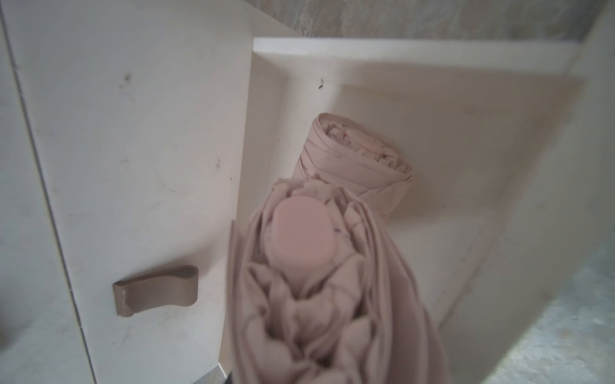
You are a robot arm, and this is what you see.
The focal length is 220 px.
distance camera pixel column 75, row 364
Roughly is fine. Around 0.11 meters.
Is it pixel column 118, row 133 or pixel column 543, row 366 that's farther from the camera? I think pixel column 543, row 366.
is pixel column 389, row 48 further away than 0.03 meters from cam Yes
